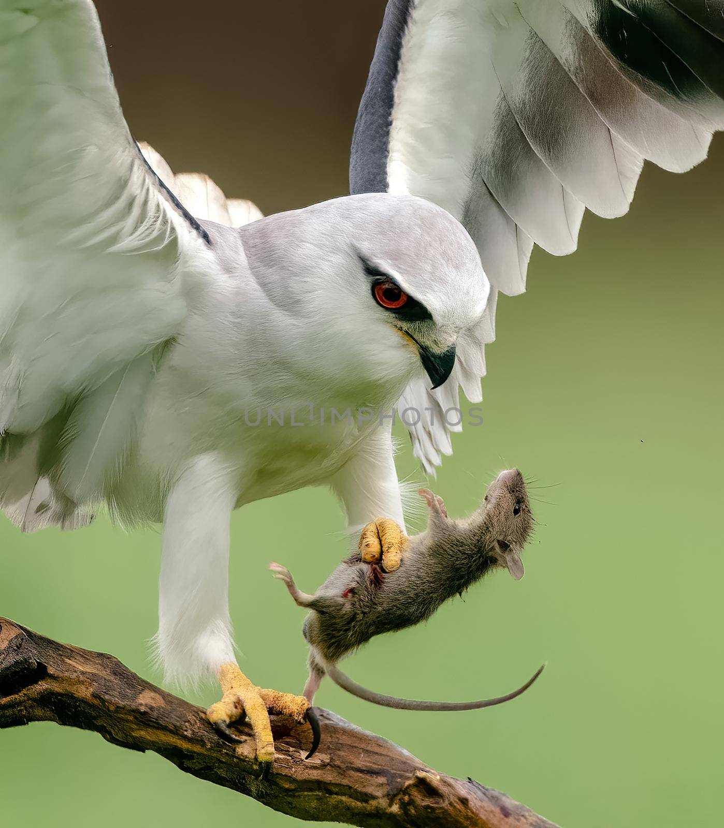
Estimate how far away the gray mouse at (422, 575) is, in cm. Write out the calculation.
Edges: (268, 568), (524, 568)
True span ≈ 6.8 cm
Span in the image = 524 - 268 = 256 px
Focal length ≈ 17690 px
Depth = focal length * true span / span in the image = 17690 * 6.8 / 256 = 469.9 cm
